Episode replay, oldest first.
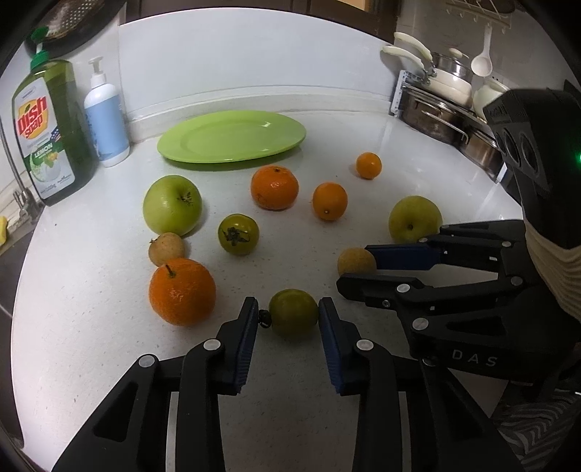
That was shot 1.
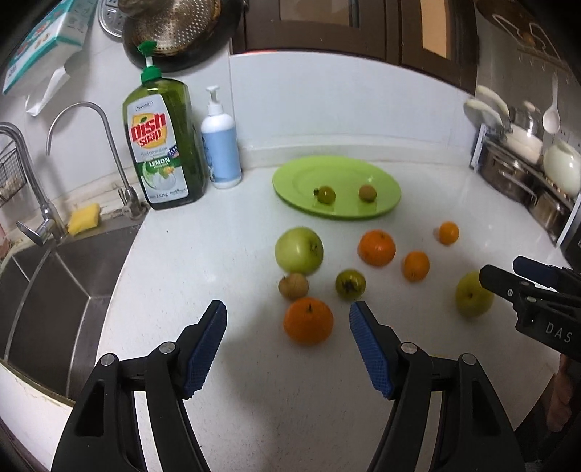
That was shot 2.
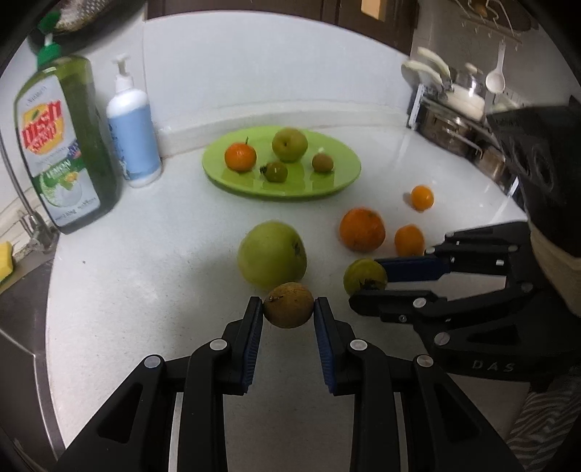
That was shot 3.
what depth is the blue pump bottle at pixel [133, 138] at 200 millimetres
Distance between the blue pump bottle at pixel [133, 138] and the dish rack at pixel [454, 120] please 736 millimetres
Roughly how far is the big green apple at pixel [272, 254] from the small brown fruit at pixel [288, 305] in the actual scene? 37 millimetres
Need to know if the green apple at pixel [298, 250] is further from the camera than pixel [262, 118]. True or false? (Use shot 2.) false
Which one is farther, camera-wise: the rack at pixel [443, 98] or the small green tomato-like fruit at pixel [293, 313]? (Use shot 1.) the rack
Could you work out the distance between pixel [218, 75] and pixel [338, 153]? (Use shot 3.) 238 millimetres
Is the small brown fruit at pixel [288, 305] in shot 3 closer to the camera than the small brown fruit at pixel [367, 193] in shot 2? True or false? true
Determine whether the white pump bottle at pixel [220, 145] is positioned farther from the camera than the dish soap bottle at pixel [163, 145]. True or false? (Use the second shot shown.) true
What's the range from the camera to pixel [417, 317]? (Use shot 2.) 189 millimetres
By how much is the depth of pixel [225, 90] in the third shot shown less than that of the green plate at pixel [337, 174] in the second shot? 107 millimetres
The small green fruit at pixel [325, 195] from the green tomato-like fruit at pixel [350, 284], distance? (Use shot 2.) 159 millimetres
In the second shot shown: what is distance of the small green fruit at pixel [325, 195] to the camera 312 millimetres
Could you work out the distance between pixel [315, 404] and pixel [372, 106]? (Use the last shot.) 634 millimetres
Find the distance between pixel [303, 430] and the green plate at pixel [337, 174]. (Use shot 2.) 404 millimetres
